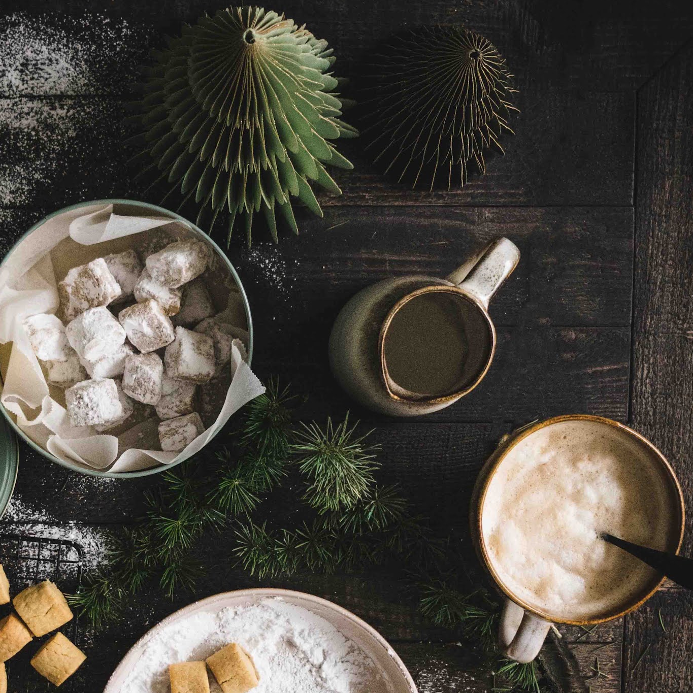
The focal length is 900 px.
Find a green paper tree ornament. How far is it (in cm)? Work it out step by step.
Pixel: (243, 119)
Edges: (233, 7), (250, 240)
Size in pixels = √((250 − 233)² + (240 − 7)²) = 234 px
Real size ≈ 12.6 cm
Depth = focal length × real size ÷ size in pixels = 900 × 12.6 ÷ 234 = 48.5 cm
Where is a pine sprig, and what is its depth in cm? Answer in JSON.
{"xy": [312, 540], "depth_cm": 57.3}
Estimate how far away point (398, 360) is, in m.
0.501
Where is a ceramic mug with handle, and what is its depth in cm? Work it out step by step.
Pixel: (625, 593)
Edges: (502, 647), (637, 433)
Size in pixels = √((637 − 502)² + (647 − 433)²) = 253 px
Real size ≈ 14.7 cm
Depth = focal length × real size ÷ size in pixels = 900 × 14.7 ÷ 253 = 52.3 cm
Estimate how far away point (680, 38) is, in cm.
57.1
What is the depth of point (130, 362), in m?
0.520
